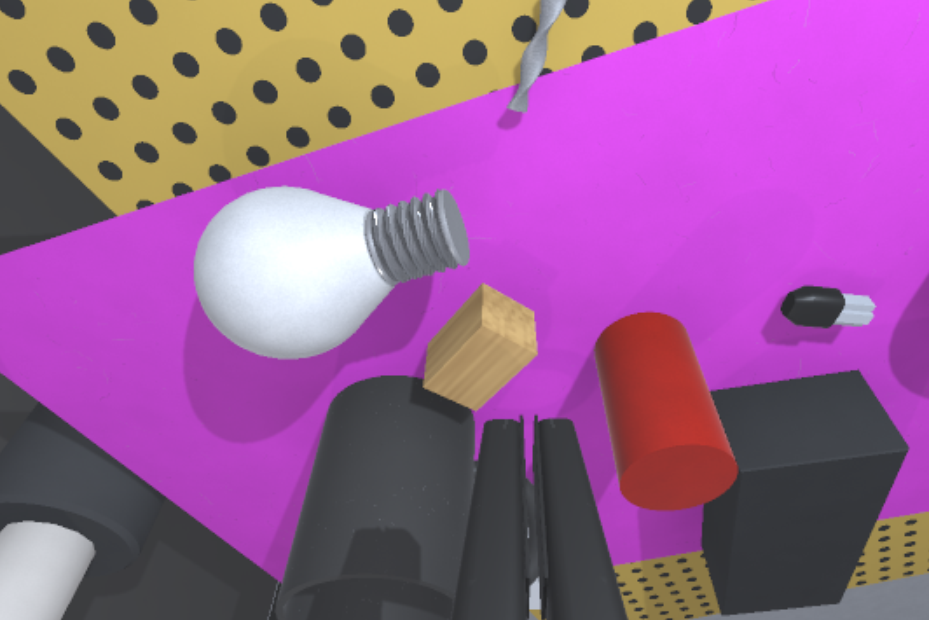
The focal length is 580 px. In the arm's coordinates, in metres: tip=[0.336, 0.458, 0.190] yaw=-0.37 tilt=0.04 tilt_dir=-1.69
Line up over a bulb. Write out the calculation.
Bulb: pixel (316, 264)
Going straight down, the gripper lands at: (510, 157)
Offset right in the picture ≈ -0.059 m
Offset up in the picture ≈ -0.010 m
Picture right, in the arm's axes = (cos(yaw), sin(yaw)) = (cos(-0.37), sin(-0.37)) = (0.932, -0.362)
Picture up, in the arm's axes = (-sin(yaw), cos(yaw)) = (0.362, 0.932)
Move = offset right × picture right + offset up × picture up = -0.059 × (0.932, -0.362) + (-0.010) × (0.362, 0.932) = (-0.059, 0.012) m
Goal = tip + move = (0.336, 0.458) + (-0.059, 0.012) = (0.277, 0.470) m
Distance to move = √((-0.059)² + 0.012²) = 0.060 m
Lined up before the move (within 0.02 m)? 0.060 ≥ 0.02, so no
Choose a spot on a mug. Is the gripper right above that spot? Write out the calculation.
Mug: pixel (385, 521)
Going straight down, the gripper lands at: (510, 157)
Offset right in the picture ≈ -0.050 m
Offset up in the picture ≈ -0.108 m
Picture right, in the arm's axes = (cos(yaw), sin(yaw)) = (cos(-0.37), sin(-0.37)) = (0.932, -0.362)
Picture up, in the arm's axes = (-sin(yaw), cos(yaw)) = (0.362, 0.932)
Move = offset right × picture right + offset up × picture up = -0.050 × (0.932, -0.362) + (-0.108) × (0.362, 0.932) = (-0.086, -0.083) m
Goal = tip + move = (0.336, 0.458) + (-0.086, -0.083) = (0.250, 0.375) m
Distance to move = √((-0.086)² + (-0.083)²) = 0.120 m
Lined up (within 0.02 m)? 0.120 ≥ 0.02, so no
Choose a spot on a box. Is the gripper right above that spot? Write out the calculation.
Box: pixel (798, 489)
Going straight down, the gripper lands at: (510, 157)
Offset right in the picture ≈ 0.127 m
Offset up in the picture ≈ -0.139 m
Picture right, in the arm's axes = (cos(yaw), sin(yaw)) = (cos(-0.37), sin(-0.37)) = (0.932, -0.362)
Picture up, in the arm's axes = (-sin(yaw), cos(yaw)) = (0.362, 0.932)
Move = offset right × picture right + offset up × picture up = 0.127 × (0.932, -0.362) + (-0.139) × (0.362, 0.932) = (0.068, -0.176) m
Goal = tip + move = (0.336, 0.458) + (0.068, -0.176) = (0.404, 0.282) m
Distance to move = √(0.068² + (-0.176)²) = 0.189 m
Lined up (within 0.02 m)? 0.189 ≥ 0.02, so no
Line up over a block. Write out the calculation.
Block: pixel (481, 348)
Going straight down, the gripper lands at: (510, 157)
Offset right in the picture ≈ -0.013 m
Offset up in the picture ≈ -0.066 m
Picture right, in the arm's axes = (cos(yaw), sin(yaw)) = (cos(-0.37), sin(-0.37)) = (0.932, -0.362)
Picture up, in the arm's axes = (-sin(yaw), cos(yaw)) = (0.362, 0.932)
Move = offset right × picture right + offset up × picture up = -0.013 × (0.932, -0.362) + (-0.066) × (0.362, 0.932) = (-0.036, -0.057) m
Goal = tip + move = (0.336, 0.458) + (-0.036, -0.057) = (0.300, 0.401) m
Distance to move = √((-0.036)² + (-0.057)²) = 0.067 m
Lined up before the move (within 0.02 m)? 0.067 ≥ 0.02, so no
